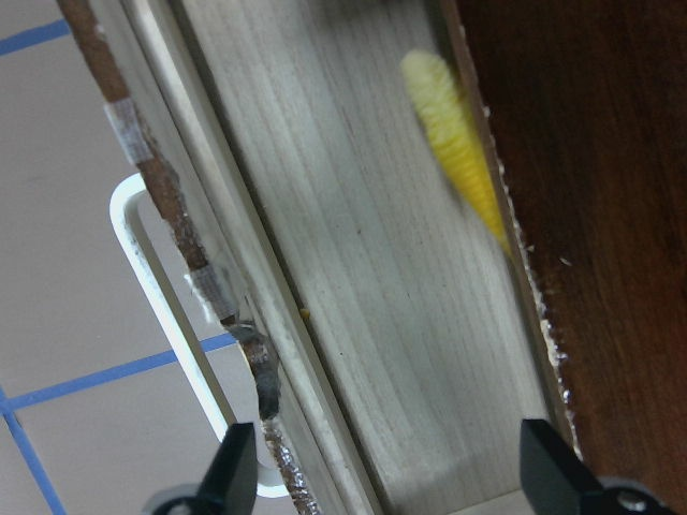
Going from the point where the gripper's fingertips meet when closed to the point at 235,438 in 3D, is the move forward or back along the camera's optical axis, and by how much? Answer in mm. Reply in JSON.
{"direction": "back", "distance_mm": 23}

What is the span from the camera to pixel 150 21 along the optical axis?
0.600ft

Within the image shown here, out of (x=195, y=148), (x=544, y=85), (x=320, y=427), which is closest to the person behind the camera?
(x=544, y=85)

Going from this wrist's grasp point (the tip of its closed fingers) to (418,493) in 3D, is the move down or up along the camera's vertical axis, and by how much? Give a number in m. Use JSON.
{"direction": "down", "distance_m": 0.076}

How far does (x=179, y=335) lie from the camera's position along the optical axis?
0.227m

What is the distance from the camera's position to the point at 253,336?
202 millimetres

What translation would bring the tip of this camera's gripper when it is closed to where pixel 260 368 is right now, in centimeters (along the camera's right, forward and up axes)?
(-4.8, 4.6, 1.2)

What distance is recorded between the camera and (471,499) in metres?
0.287

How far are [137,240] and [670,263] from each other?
20.3cm

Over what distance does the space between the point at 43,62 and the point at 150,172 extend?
0.802 ft

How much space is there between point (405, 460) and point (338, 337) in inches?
3.29

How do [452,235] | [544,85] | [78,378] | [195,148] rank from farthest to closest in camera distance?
[78,378] > [452,235] > [195,148] > [544,85]

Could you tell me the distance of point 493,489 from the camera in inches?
11.30

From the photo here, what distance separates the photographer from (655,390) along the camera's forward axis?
178mm

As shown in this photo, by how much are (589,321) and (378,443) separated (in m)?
0.148

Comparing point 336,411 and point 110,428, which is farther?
point 110,428

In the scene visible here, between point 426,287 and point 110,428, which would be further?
point 110,428

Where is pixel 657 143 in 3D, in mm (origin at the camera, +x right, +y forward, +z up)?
(99, 158, 37)

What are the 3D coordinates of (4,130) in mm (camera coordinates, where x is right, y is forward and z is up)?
(-237, 345, 90)

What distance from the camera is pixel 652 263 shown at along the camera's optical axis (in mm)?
167

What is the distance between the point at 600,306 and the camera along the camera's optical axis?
0.169 m

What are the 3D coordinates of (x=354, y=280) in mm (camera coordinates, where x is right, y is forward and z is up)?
(4, 253, -11)

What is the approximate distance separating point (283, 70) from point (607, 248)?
155 millimetres

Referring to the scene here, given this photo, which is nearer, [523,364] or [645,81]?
[645,81]

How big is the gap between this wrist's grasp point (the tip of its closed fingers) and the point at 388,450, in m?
0.127

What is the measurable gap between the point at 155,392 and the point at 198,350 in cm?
18.8

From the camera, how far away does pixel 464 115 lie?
0.229 metres
